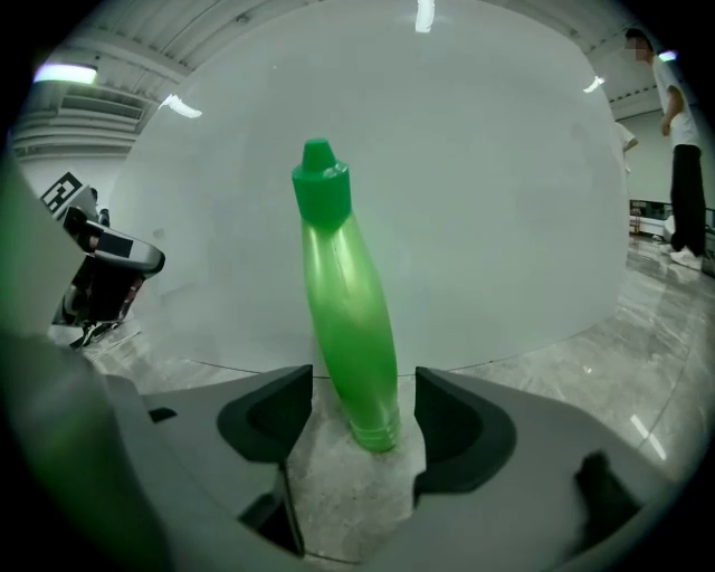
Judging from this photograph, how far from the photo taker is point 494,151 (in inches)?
6.74

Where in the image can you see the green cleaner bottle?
(348, 324)
